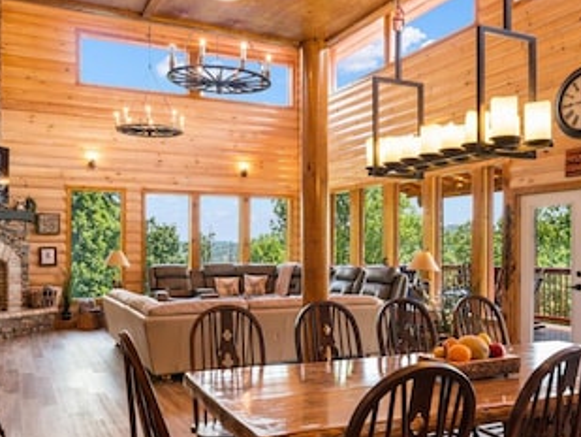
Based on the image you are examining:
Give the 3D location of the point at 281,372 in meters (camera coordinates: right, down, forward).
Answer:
(-0.04, 0.73, 2.72)

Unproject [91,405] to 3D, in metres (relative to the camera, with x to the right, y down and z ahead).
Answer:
(-1.68, 1.59, 4.89)

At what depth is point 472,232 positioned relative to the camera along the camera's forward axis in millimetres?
7422

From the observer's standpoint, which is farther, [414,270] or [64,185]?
[64,185]

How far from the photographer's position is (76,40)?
10.7 meters

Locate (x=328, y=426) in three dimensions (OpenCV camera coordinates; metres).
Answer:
(0.12, 0.68, 1.86)

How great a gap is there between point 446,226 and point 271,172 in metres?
4.60

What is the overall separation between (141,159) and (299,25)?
7.81m

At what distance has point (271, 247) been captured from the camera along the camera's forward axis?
11939 mm

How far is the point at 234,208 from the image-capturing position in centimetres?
1176

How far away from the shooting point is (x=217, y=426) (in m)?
2.86

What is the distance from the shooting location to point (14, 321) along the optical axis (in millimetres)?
8824

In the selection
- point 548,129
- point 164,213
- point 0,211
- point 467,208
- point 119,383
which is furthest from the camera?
point 164,213

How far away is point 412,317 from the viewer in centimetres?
364

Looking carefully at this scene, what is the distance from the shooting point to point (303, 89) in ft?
12.7

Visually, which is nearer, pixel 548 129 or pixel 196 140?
pixel 548 129

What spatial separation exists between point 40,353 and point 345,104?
637cm

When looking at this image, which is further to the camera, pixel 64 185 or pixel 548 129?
pixel 64 185

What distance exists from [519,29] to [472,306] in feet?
14.0

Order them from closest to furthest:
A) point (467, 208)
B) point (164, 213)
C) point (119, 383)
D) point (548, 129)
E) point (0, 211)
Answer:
point (548, 129), point (119, 383), point (467, 208), point (0, 211), point (164, 213)

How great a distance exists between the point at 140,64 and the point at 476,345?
9883mm

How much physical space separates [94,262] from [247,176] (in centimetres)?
335

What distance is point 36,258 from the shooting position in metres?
9.95
